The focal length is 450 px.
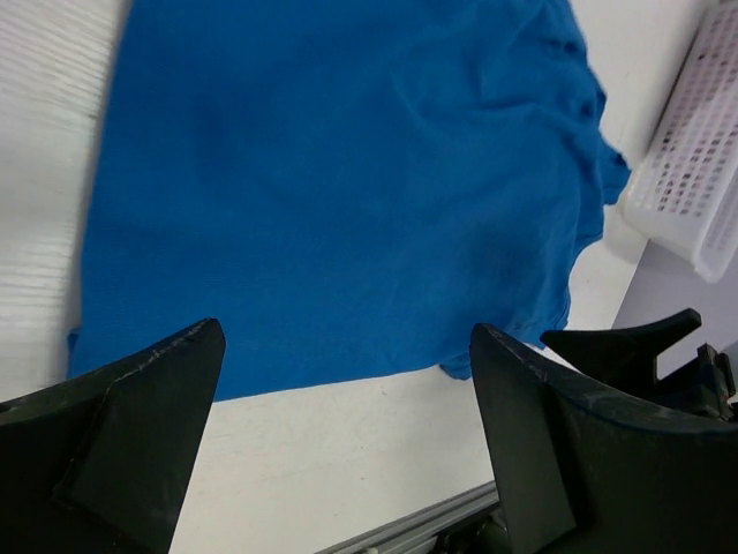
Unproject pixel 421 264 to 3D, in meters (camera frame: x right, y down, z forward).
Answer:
(0.047, -0.013, 0.346)

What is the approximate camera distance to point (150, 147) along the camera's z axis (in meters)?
0.194

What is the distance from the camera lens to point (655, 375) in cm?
37.1

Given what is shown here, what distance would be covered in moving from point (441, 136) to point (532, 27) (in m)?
0.119

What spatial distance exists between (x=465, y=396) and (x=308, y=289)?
0.272 m

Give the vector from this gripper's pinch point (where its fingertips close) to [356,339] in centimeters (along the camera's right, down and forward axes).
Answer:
(0.3, 2.5, 17.7)

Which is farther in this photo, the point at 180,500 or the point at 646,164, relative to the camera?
the point at 646,164

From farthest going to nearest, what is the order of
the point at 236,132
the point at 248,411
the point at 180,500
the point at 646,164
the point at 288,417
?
the point at 646,164, the point at 288,417, the point at 248,411, the point at 236,132, the point at 180,500

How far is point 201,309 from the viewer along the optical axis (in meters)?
0.236

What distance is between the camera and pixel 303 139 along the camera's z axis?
0.243m

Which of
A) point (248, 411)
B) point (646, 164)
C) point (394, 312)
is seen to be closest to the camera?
point (248, 411)

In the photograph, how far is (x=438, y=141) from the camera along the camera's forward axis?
1.023 ft

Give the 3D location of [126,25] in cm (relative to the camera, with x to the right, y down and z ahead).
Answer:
(-9.2, -10.0, 17.5)

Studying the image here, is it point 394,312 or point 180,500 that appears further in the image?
point 394,312

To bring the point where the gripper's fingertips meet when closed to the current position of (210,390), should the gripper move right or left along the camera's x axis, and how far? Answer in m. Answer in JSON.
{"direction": "left", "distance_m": 0.041}

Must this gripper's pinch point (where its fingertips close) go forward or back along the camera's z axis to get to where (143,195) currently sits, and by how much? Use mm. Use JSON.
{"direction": "forward", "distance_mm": 50}

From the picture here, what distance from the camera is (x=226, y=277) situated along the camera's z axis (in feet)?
0.787

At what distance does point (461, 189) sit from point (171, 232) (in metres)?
0.219

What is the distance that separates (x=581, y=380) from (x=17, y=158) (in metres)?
0.200

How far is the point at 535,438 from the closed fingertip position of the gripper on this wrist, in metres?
0.072

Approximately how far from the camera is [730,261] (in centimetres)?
69.6

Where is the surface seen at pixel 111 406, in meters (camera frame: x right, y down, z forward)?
(-0.048, 0.024, 0.086)

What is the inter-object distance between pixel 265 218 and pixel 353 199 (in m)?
0.061

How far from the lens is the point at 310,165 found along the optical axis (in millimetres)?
252

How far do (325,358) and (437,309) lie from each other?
0.116 m

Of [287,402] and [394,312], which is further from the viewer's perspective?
[394,312]

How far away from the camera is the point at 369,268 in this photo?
0.310 meters
